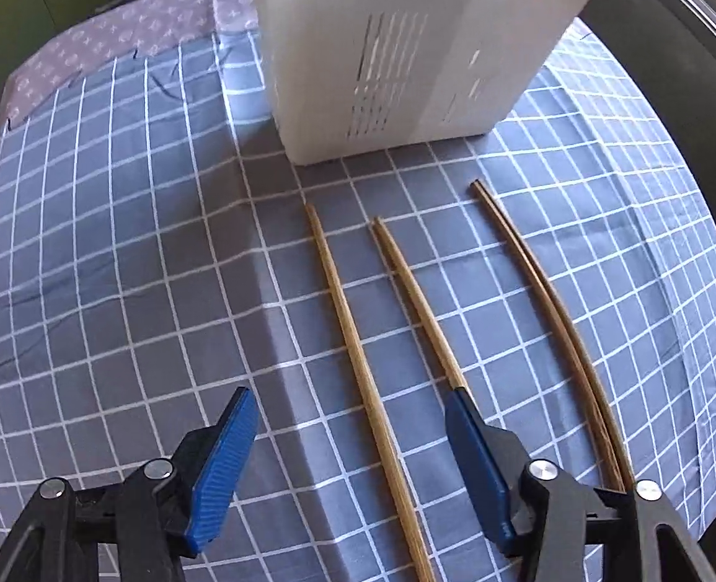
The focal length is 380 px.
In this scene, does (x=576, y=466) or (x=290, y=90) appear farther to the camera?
(x=576, y=466)

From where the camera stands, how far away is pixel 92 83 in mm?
198

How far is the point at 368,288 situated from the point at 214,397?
8.7 cm

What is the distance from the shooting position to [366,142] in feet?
0.615

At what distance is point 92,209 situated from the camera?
172 mm

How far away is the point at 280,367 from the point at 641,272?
236mm

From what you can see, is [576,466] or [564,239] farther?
[564,239]

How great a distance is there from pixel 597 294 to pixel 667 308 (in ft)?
0.247

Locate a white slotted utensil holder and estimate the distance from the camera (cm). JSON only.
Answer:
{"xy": [416, 26], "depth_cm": 11.5}

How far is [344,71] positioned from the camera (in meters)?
0.132

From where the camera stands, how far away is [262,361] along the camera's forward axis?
0.163 metres

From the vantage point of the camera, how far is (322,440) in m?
0.156

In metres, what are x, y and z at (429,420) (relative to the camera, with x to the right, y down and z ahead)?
(0.033, 0.059, 0.165)

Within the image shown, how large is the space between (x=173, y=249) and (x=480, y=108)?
17.6 cm

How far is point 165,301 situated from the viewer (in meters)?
0.164

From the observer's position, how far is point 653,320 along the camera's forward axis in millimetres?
198

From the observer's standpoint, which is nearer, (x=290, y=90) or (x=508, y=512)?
(x=508, y=512)

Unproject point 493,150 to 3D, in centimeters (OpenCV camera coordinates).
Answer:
(8.3, -8.7, 21.4)
